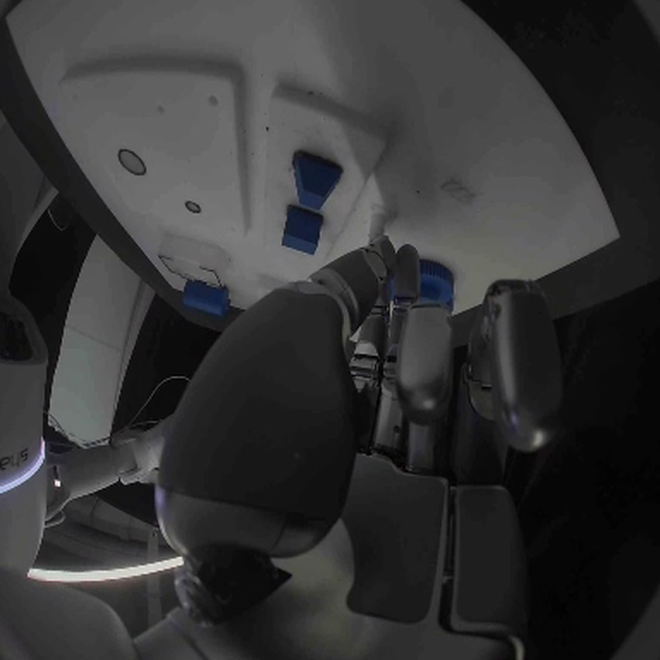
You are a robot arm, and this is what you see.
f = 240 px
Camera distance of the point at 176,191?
Maybe 5.3 inches.
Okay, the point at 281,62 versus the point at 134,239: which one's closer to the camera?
Pretty sure it's the point at 281,62.
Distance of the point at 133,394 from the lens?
The camera is 64.3 inches from the point at 133,394.
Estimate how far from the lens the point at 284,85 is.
The point at 284,85 sits about 3.1 inches away.
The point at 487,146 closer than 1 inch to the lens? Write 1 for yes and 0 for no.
0
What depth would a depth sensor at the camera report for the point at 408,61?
Approximately 2.4 inches.
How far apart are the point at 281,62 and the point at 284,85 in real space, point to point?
0.4 inches
